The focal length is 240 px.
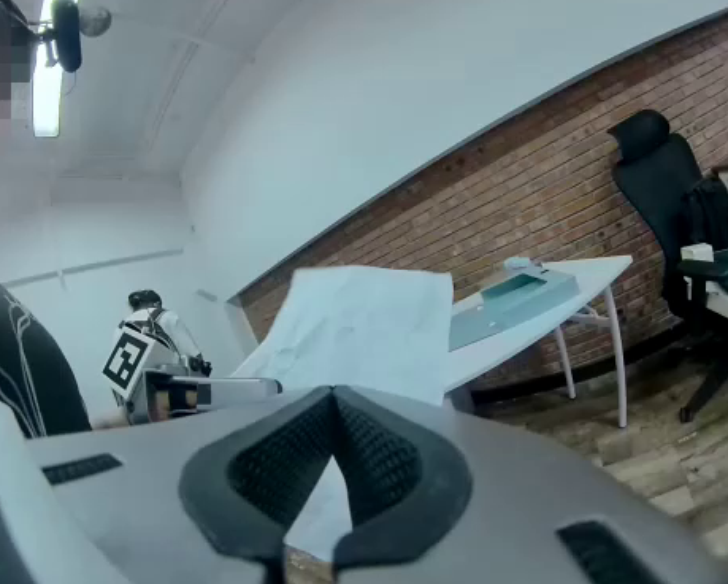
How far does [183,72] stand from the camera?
1075 millimetres

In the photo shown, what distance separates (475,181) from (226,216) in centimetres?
196.0

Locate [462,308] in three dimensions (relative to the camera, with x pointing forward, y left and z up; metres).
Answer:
(0.995, -0.415, -0.076)

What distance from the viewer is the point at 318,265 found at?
170.4 centimetres

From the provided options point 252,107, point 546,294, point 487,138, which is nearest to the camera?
point 546,294

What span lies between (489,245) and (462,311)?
0.45 metres

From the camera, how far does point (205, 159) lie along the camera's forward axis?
1.80 m

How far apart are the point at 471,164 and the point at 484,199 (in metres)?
0.19

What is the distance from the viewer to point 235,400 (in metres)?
0.20

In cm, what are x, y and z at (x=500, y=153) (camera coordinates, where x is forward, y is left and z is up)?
(100.1, -69.8, 66.4)

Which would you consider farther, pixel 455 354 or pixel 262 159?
pixel 262 159

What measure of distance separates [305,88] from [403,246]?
1.22m

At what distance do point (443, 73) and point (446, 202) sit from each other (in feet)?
2.17

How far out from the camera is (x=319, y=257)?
1.68m

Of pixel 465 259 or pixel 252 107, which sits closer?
pixel 465 259

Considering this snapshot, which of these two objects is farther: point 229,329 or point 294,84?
point 229,329

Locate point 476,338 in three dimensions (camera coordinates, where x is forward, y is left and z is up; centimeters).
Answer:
(68.1, -32.8, -14.1)

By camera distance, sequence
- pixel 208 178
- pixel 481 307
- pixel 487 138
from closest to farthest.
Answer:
pixel 481 307 → pixel 487 138 → pixel 208 178

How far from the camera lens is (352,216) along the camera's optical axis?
4.829 ft

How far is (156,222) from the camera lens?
6.049ft

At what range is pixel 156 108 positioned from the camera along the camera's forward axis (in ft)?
4.02

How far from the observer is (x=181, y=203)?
211.0cm

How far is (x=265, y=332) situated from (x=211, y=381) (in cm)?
221.2
